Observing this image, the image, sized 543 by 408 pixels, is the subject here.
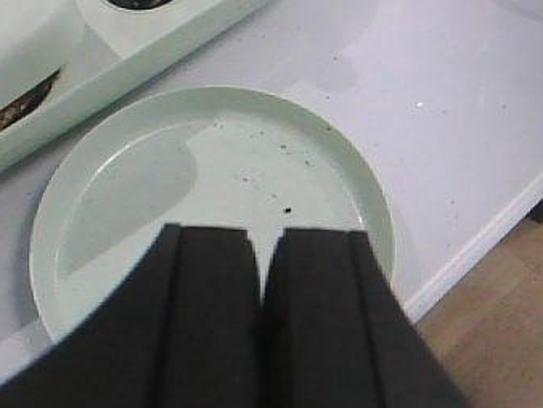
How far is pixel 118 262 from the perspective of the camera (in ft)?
1.363

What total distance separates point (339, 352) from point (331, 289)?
14mm

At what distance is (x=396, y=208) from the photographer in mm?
444

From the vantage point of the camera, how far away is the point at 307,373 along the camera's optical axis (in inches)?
3.31

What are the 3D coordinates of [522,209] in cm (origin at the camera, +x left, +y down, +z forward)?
(-14.2, 0.3, 45.0)

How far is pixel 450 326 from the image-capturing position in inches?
50.05

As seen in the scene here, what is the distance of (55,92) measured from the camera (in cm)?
39.6

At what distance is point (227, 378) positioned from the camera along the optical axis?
8.4cm

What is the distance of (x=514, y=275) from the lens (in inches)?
52.02

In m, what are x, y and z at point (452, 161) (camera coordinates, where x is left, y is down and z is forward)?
(-0.105, -0.025, 0.460)

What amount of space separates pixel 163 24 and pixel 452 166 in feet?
0.604

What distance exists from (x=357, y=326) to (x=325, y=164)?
0.358 m

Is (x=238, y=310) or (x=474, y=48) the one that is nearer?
(x=238, y=310)

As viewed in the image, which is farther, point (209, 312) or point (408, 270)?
point (408, 270)

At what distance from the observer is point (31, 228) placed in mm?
425

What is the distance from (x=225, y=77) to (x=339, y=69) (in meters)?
0.072

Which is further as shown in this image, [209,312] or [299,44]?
[299,44]

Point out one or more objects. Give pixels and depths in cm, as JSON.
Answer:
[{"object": "empty pale green plate", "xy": [203, 174], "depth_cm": 44.2}]
